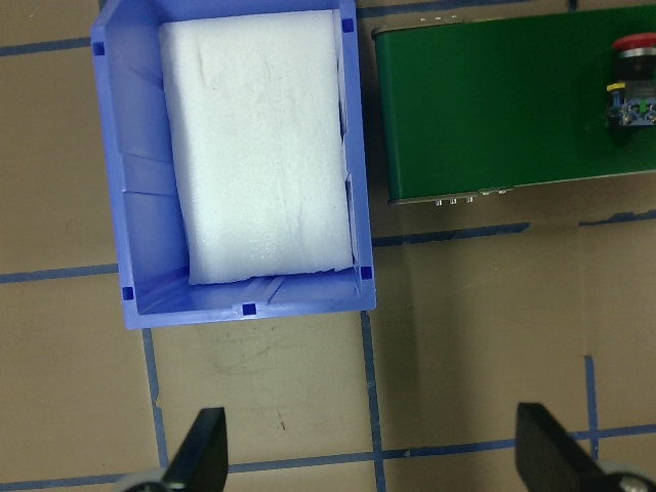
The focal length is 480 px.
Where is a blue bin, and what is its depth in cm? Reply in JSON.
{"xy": [158, 294], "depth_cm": 42.0}
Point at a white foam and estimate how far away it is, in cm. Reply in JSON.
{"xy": [251, 79], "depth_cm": 46.8}
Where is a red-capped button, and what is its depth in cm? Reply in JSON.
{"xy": [633, 43], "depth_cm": 41.9}
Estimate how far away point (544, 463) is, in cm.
12.6
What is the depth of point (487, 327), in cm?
52.1
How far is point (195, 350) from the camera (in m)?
0.525
